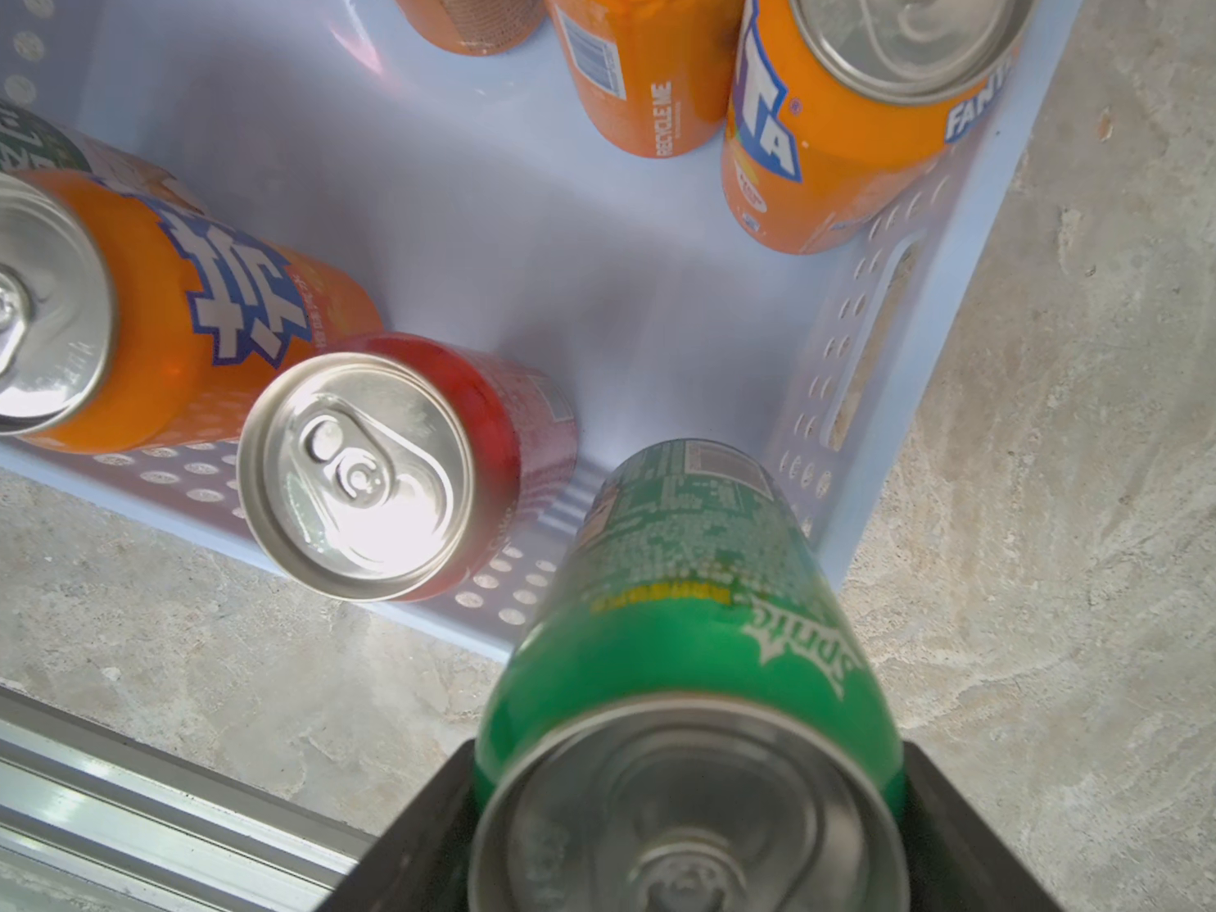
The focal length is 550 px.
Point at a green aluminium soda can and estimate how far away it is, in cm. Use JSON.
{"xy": [689, 763], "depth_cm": 6.9}
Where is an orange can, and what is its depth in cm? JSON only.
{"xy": [115, 319], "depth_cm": 12.7}
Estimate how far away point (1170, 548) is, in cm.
25.0
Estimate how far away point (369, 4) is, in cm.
22.1
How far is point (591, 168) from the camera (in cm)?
22.9
